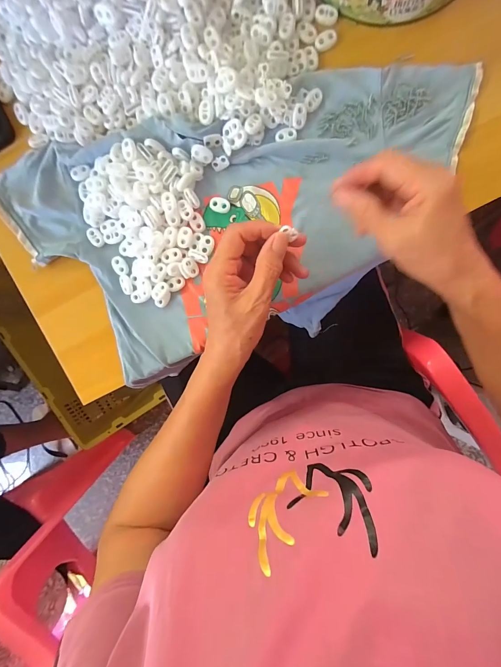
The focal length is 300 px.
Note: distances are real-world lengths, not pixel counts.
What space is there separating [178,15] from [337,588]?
0.472 m

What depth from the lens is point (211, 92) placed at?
303 millimetres

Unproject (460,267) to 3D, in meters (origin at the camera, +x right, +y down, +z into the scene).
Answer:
(0.161, -0.051, 0.231)

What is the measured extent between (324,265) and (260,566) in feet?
0.886

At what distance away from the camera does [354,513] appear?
0.596ft

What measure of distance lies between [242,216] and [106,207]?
0.148 meters

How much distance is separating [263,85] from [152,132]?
0.393 feet

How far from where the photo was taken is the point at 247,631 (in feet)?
0.494

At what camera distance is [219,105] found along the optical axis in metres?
0.299

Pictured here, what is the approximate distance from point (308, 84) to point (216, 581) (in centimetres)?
42.3

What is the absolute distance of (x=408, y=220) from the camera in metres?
0.231

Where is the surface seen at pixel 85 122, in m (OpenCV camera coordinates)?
(-0.177, -0.227, 0.326)

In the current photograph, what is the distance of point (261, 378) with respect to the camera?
528 mm

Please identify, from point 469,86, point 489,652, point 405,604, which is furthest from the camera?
point 469,86

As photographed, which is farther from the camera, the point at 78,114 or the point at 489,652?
the point at 78,114

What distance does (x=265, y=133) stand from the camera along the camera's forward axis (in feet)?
1.050

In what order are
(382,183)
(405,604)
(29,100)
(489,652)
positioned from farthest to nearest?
(29,100), (382,183), (405,604), (489,652)

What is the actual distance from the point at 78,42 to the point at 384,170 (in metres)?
0.336

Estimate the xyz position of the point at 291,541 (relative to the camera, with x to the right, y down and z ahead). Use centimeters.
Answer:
(2.3, 12.0, 17.7)

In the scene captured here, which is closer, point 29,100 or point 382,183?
point 382,183

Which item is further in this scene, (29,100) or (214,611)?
(29,100)

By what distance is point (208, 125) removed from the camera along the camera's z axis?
0.305 m

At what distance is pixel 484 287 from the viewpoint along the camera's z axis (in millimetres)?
234
